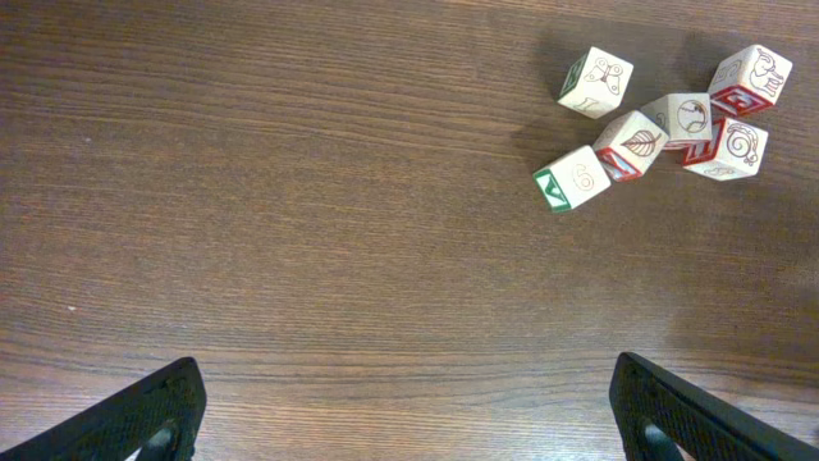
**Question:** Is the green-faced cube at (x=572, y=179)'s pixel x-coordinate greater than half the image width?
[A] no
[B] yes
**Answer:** [B]

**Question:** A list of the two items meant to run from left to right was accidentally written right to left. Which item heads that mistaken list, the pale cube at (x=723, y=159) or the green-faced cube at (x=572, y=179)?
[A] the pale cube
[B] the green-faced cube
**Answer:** [A]

